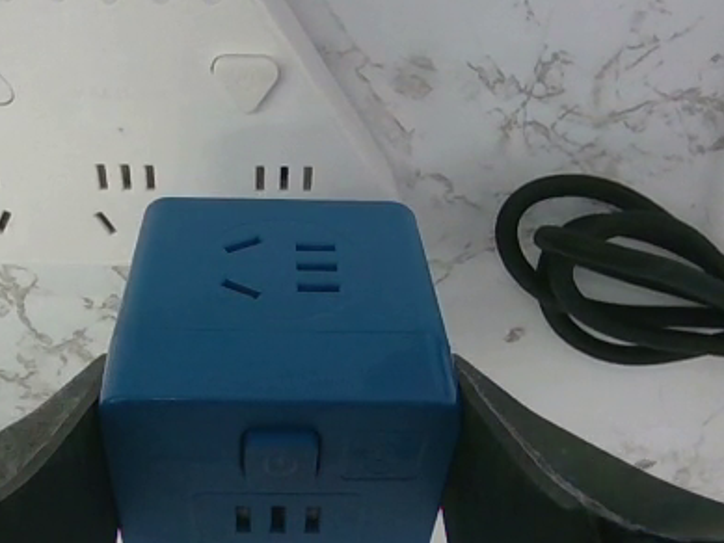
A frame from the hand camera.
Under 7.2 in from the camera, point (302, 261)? Yes.
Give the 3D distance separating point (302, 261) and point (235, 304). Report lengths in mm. 18 mm.
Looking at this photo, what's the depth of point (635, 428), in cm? 28.3 cm.
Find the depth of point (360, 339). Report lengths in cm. 12.7 cm.
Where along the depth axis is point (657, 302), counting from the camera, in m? 0.254 m.
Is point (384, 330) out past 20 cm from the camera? No.
